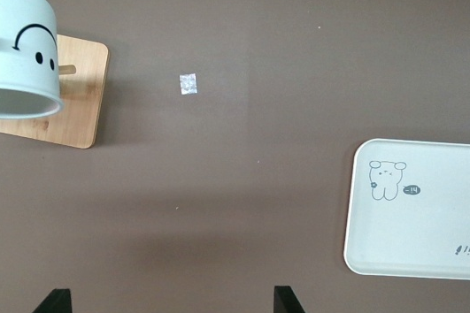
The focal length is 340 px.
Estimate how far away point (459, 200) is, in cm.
54.6
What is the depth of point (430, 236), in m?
0.552
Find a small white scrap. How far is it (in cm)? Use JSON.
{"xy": [188, 87], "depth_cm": 52.1}
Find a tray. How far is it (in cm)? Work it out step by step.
Position in the image: (412, 197)
Opposite edges: (409, 276), (416, 141)
Span in pixels = √((416 − 409)² + (276 − 141)²) = 135 px
True span ≈ 22.0 cm
Depth = focal length × true span ÷ span in pixels = 340 × 22.0 ÷ 135 = 55.4 cm
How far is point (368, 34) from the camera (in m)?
0.517
